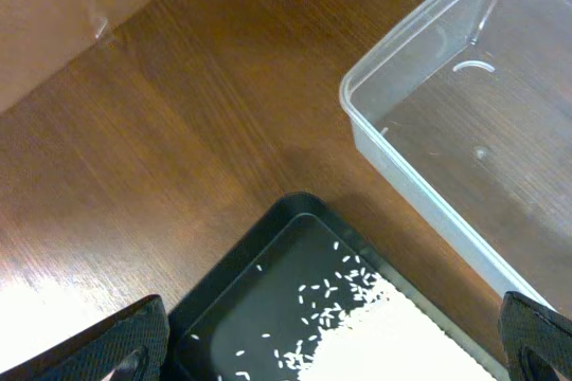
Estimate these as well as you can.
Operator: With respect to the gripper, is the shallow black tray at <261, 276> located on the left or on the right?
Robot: left
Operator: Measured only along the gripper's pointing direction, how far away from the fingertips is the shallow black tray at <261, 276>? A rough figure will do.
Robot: 160 millimeters
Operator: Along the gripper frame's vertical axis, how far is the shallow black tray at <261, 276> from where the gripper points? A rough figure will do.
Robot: down 123 millimeters
